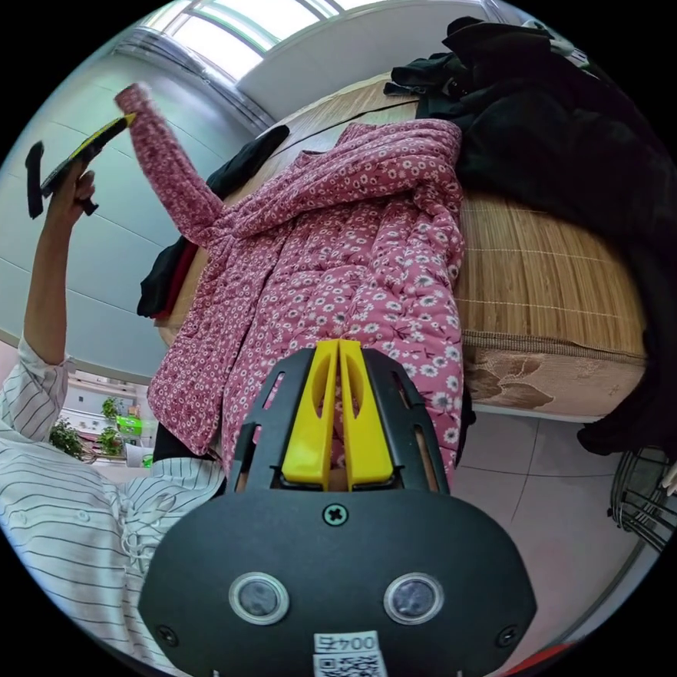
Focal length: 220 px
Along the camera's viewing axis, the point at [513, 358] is 19.3 cm out.
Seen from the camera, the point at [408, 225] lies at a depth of 24.7 cm.
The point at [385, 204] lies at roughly 29.8 cm from the camera.
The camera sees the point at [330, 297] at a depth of 24.7 cm.
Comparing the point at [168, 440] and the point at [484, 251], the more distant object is the point at [168, 440].
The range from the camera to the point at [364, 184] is 26.1 cm.
